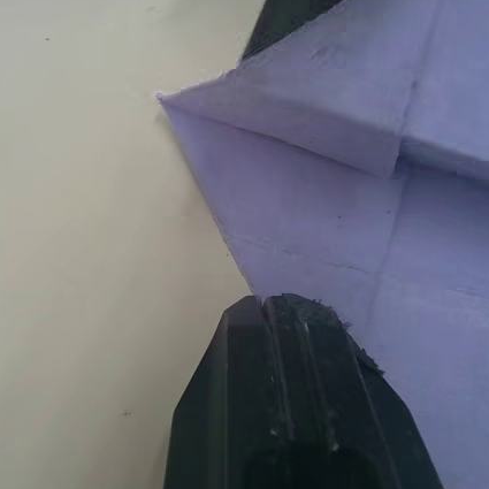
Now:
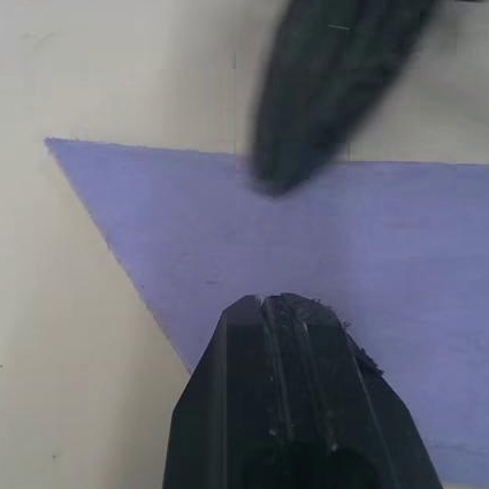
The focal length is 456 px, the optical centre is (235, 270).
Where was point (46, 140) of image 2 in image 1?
[156, 95]
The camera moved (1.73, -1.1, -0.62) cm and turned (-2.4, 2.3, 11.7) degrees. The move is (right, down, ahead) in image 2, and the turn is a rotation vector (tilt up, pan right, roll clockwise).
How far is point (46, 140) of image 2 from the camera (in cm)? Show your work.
Same point in image 1: (156, 95)
Lens distortion: small
With the camera's turn undone = (156, 95) rotated by (2.4, -2.3, -11.7) degrees = (99, 93)
Shift in x = 99 - 46 = 53 px
Pixels from centre = 99 - 235 = -136 px
Depth = (focal length * move right - pixels from centre * move ahead) / shift = (456 * 1.73 - (-136) * (-0.62)) / 53 = (788.88 - 84.32) / 53 = 704.56 / 53 = 13.3 cm
